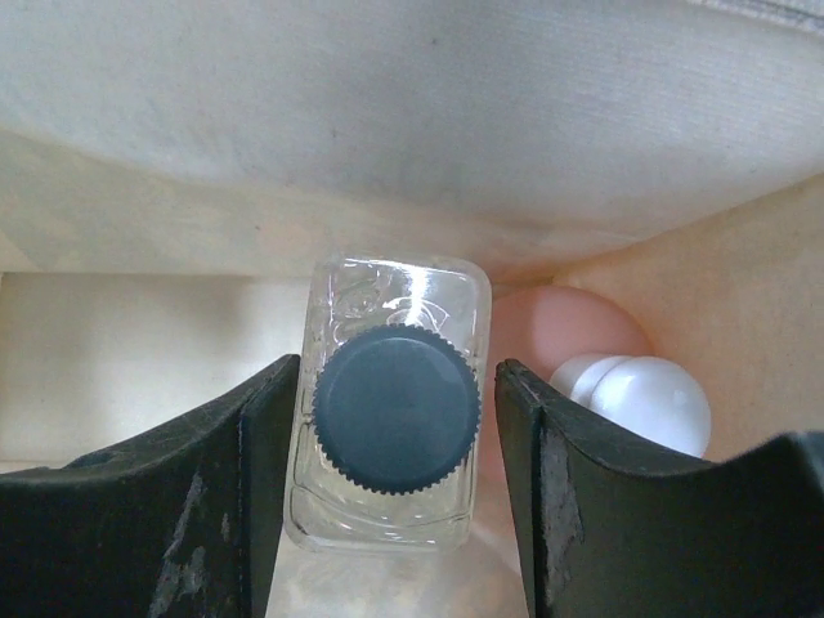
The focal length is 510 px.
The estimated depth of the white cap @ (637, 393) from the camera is twelve centimetres.
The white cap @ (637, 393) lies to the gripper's right.
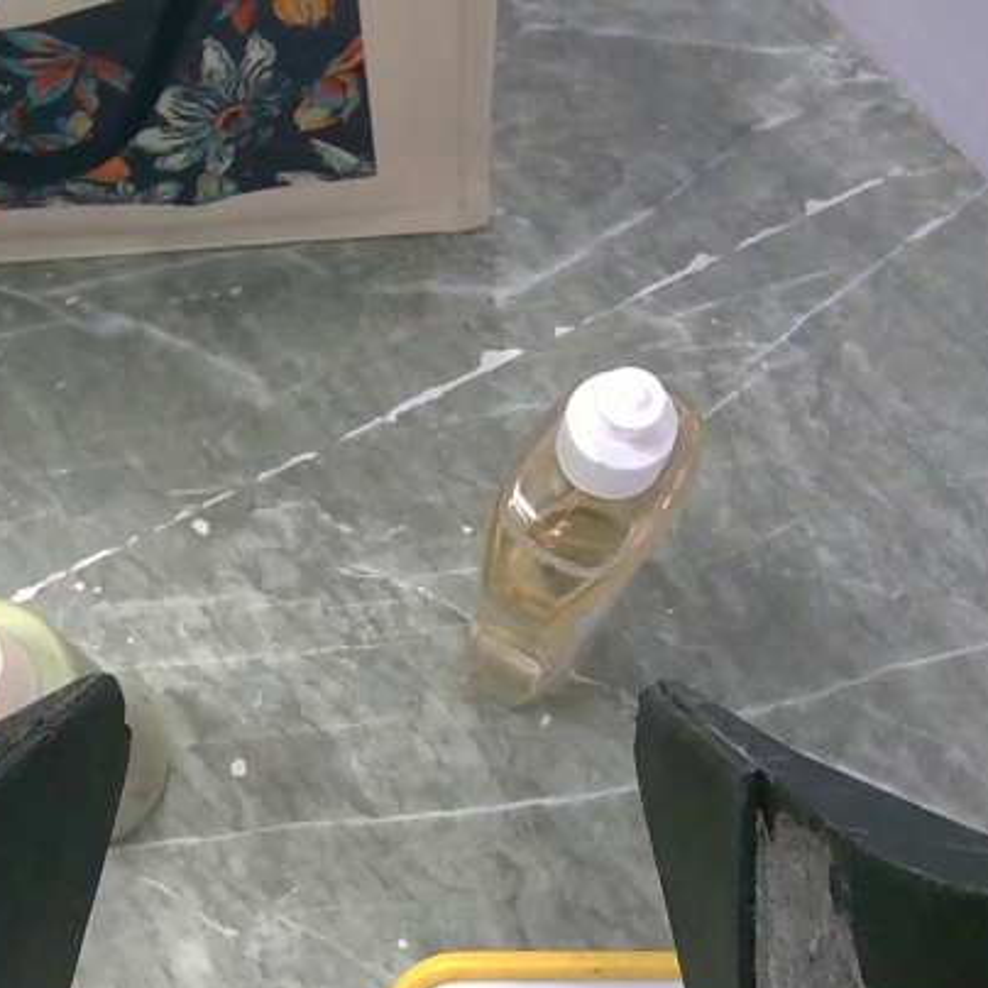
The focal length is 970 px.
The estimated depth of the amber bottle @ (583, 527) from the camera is twenty-seven centimetres.
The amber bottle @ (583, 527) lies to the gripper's right.
